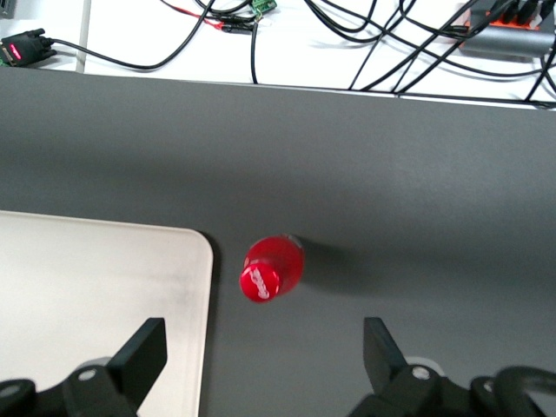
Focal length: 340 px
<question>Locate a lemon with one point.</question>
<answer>Not found.</answer>
<question>How far does the surface at (13, 325) lie from the point of view of this shot? Measure in mm.</question>
<answer>418</answer>
<question>Locate the bottle and estimate the distance from the camera (mm).</question>
<answer>(273, 268), 223 millimeters</answer>
